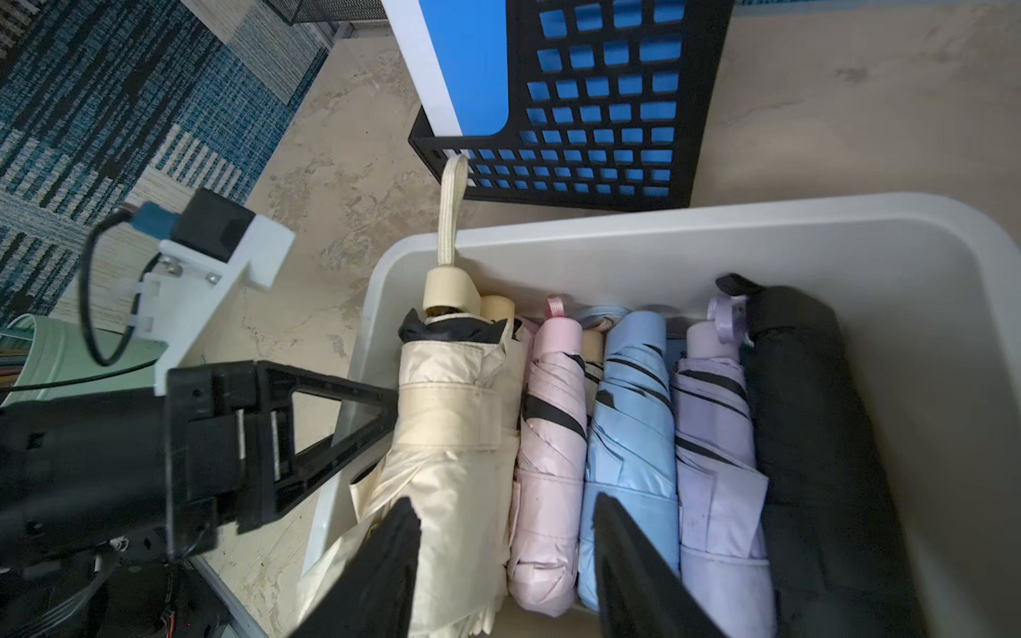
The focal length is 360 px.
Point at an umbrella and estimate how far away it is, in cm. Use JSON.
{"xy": [629, 466], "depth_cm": 19.5}
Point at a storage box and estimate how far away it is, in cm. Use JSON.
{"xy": [909, 262], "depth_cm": 15.1}
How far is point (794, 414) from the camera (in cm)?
17.3
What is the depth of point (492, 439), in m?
0.195
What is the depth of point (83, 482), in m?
0.126
